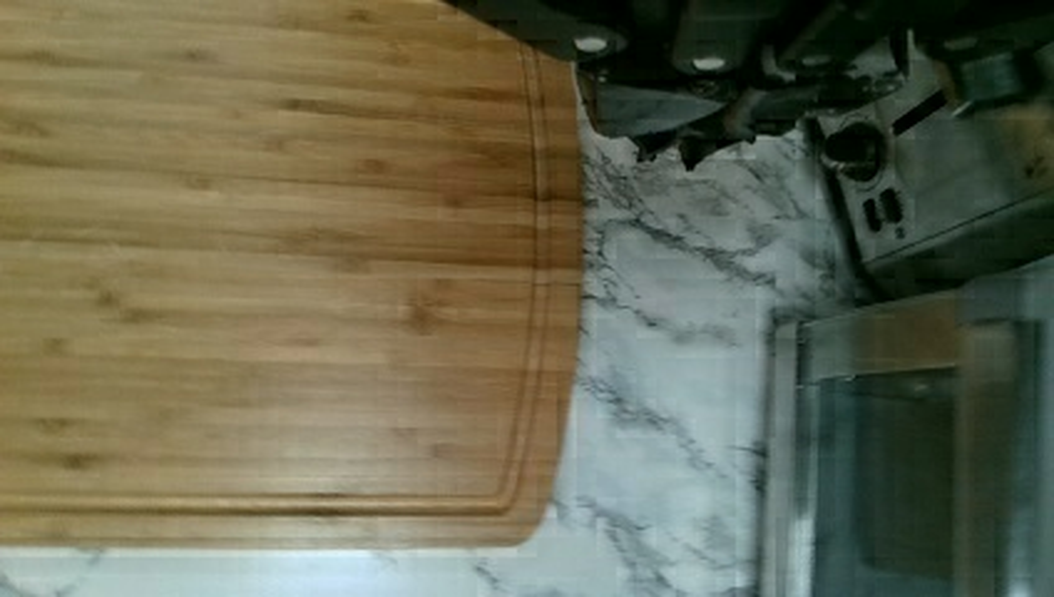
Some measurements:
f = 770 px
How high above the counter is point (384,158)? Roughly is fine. 19 millimetres
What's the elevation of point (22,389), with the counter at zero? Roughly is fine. 18 millimetres
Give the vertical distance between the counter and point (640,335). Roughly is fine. 0 millimetres
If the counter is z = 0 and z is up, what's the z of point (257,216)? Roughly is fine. 19 millimetres
